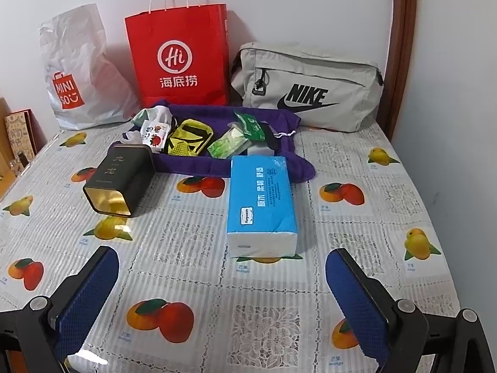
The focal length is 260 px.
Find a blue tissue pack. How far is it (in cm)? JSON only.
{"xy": [260, 218], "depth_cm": 31.5}
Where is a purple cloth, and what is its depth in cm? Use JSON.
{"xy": [218, 116], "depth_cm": 61.1}
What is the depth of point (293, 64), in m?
0.535
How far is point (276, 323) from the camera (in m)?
0.261
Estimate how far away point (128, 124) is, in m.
0.643
